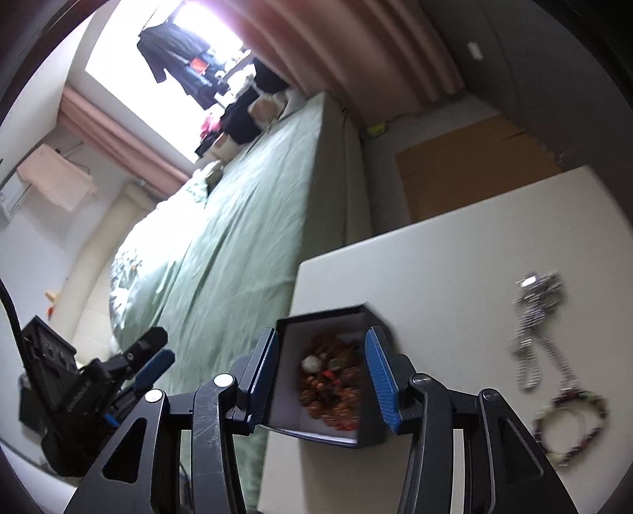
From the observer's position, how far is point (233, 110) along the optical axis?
4.620 ft

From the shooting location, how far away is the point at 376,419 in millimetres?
164

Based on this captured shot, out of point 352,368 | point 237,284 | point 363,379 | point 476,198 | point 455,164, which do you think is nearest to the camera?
point 363,379

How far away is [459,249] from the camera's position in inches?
8.55

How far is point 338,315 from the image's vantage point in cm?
21.4

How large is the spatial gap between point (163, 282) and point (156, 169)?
139.5cm

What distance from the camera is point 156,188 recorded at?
170.7 centimetres

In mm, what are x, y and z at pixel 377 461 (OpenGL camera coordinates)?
(49, -162, -158)

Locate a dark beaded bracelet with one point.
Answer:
(570, 424)

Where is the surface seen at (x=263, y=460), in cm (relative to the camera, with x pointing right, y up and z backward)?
(-6.7, -22.3, -22.2)

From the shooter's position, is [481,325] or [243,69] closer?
[481,325]

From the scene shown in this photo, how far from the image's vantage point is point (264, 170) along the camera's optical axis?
818 mm

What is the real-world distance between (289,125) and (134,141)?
57.69 inches

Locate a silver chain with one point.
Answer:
(533, 337)

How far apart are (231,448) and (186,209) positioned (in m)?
1.46

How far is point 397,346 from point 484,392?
15.1cm

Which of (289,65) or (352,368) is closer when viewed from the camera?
(352,368)

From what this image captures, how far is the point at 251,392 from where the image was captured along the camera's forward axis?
7.2 centimetres

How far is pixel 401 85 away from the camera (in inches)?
40.23
